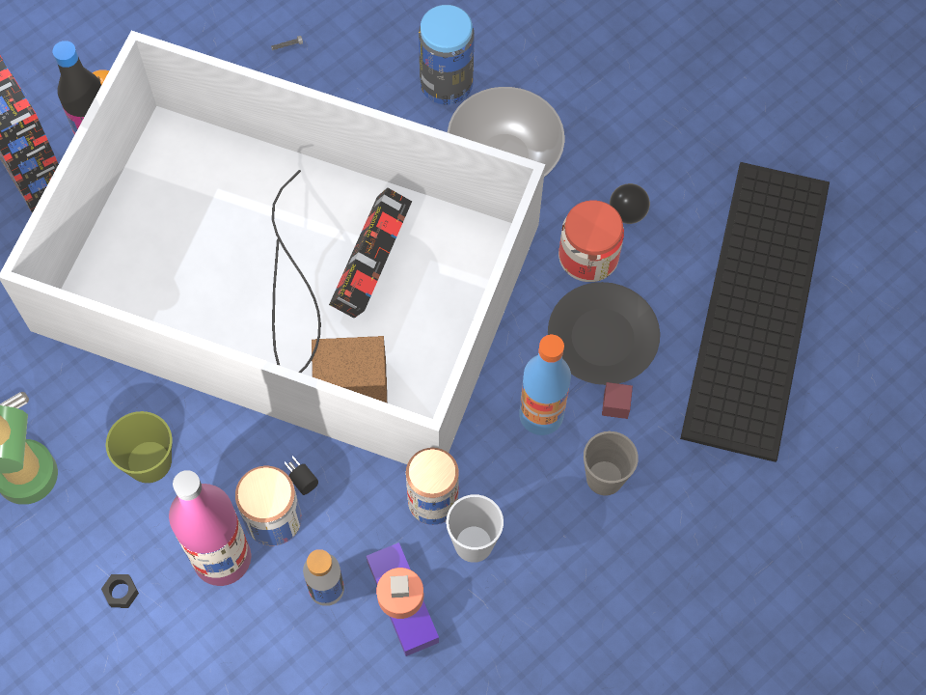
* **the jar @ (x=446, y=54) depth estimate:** 2.20 m
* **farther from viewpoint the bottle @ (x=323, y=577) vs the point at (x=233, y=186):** The point at (x=233, y=186)
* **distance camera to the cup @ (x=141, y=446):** 2.10 m
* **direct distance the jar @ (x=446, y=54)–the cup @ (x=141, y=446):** 0.68 m
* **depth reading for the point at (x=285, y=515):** 1.96 m
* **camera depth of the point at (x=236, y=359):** 1.97 m
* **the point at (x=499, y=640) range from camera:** 2.00 m
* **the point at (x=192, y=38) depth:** 2.36 m
